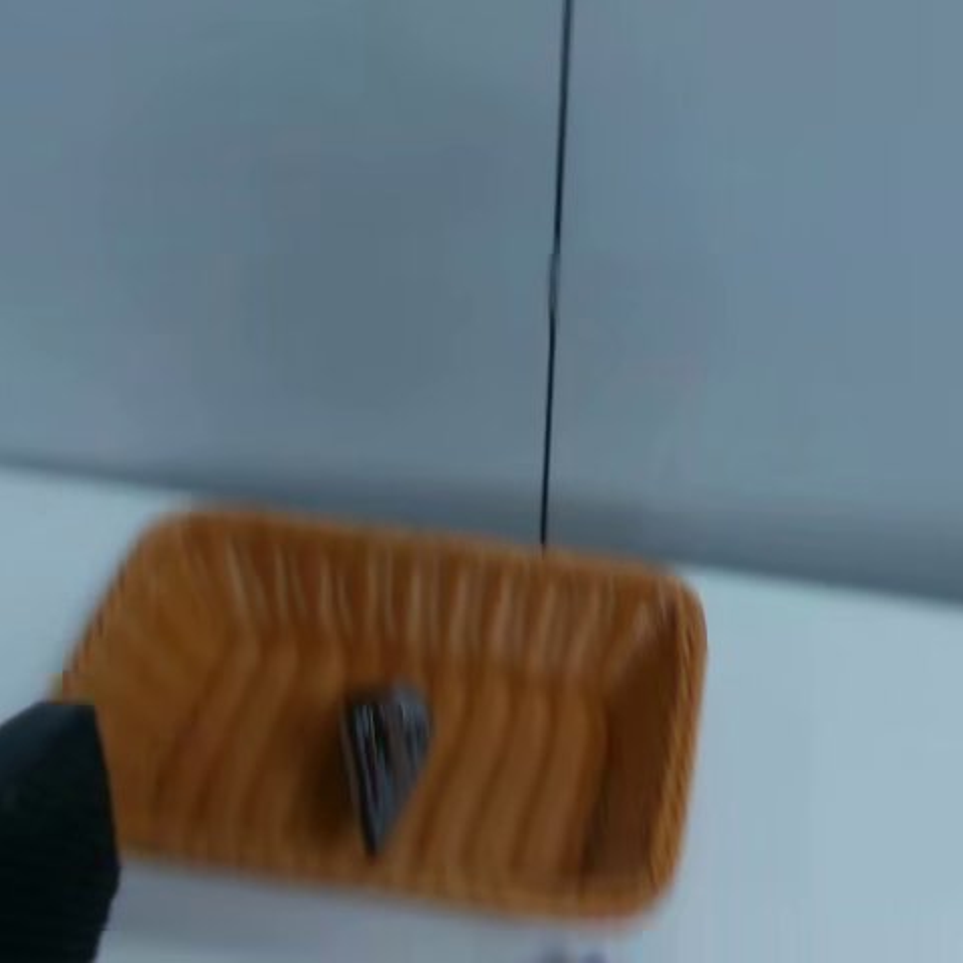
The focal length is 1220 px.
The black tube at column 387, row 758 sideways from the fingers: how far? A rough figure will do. Should be 3 inches left.
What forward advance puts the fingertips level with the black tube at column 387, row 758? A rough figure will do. 14 inches in the pointing direction.
